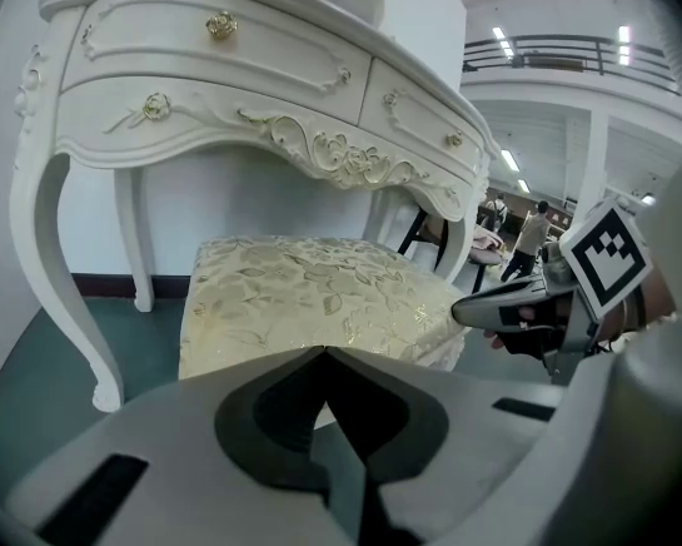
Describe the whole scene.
A gripper faces an ornate white piece of furniture with drawers, with a seat covered in cream floral fabric tucked beneath it. To the right, another gripper bearing a black-and-white square marker reaches toward the seat. Behind it is a large indoor space with people, ceiling lights and a railed upper level.
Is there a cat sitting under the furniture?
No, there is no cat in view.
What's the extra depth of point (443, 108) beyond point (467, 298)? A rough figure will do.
Around 6 cm, I think.
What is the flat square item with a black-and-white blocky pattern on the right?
A visual tracking marker
